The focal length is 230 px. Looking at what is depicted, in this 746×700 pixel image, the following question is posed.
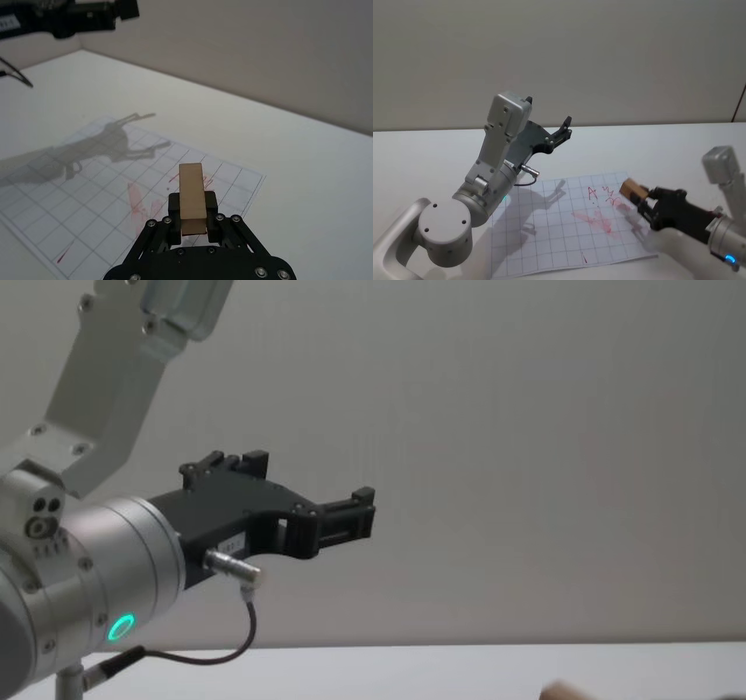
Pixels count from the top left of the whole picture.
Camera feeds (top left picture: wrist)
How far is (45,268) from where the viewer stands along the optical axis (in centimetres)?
20.9

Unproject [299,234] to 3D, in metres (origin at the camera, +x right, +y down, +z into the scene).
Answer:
(0.112, 0.094, 0.226)

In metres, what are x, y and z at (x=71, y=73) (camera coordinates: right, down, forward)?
(-0.277, -0.160, 0.543)

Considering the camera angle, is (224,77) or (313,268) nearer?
(313,268)

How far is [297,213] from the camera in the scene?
243mm

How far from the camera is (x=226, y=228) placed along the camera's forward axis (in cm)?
14.1

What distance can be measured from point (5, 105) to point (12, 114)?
0.043m

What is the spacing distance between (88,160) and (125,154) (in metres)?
0.051

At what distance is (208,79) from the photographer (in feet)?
1.523

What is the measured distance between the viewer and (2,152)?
33.4cm

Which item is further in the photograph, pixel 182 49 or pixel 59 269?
pixel 182 49

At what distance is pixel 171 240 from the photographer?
14.5cm

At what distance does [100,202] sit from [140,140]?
113 mm

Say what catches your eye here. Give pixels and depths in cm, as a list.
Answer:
- stamp (191, 189): 16.5 cm
- gridded paper (88, 193): 27.3 cm

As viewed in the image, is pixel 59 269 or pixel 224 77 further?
pixel 224 77

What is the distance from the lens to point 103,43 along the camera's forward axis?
611 mm

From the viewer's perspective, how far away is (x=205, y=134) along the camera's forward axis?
0.351 metres

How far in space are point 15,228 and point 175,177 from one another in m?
0.180
